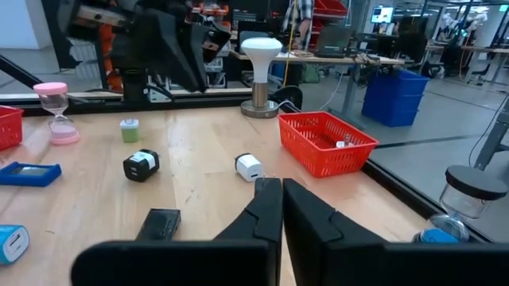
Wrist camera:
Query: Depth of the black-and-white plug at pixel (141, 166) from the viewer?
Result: Approximately 354 mm
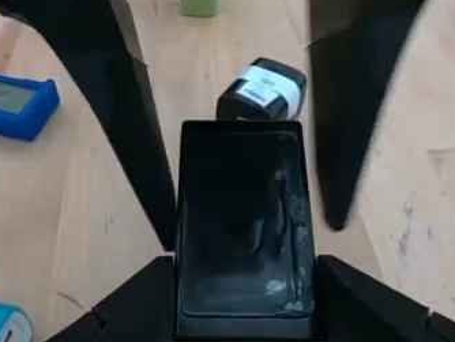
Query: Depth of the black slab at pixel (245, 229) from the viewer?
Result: Approximately 109 mm
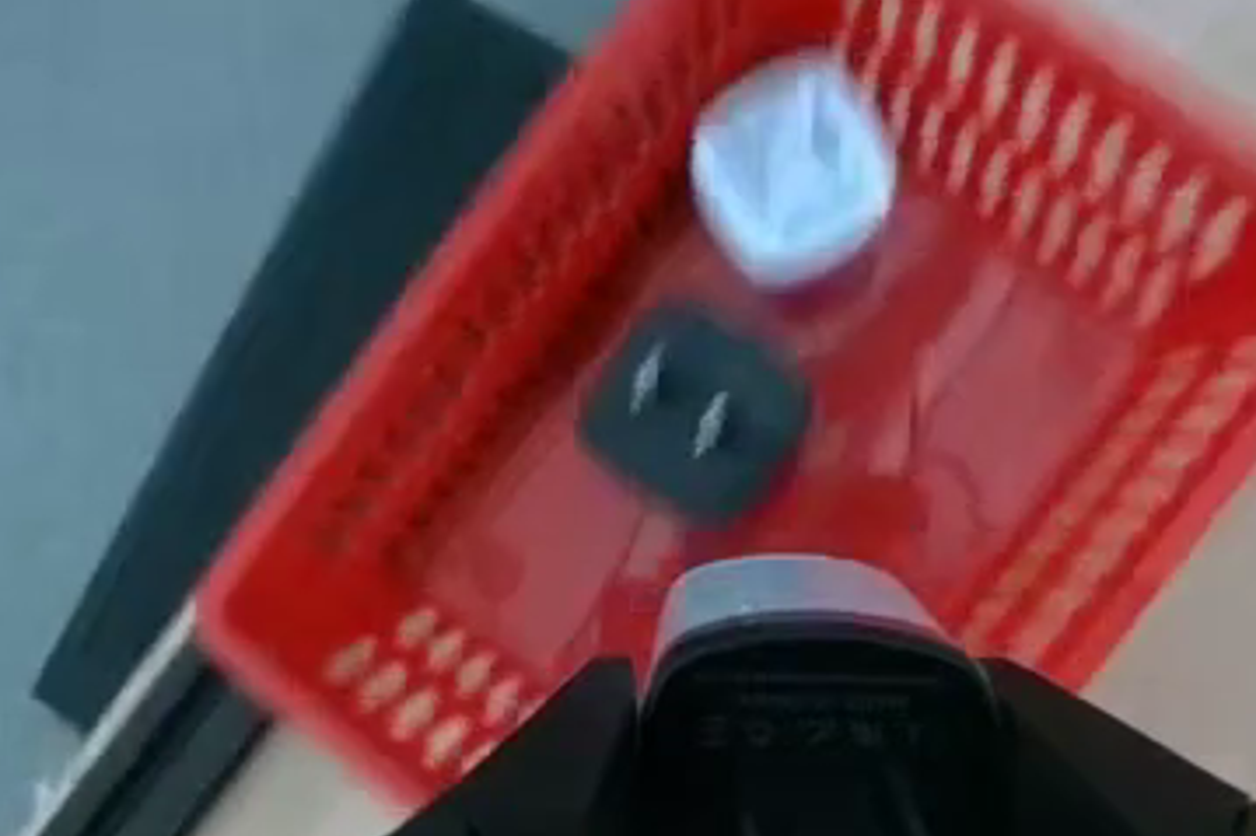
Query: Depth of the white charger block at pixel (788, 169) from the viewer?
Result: Approximately 181 mm
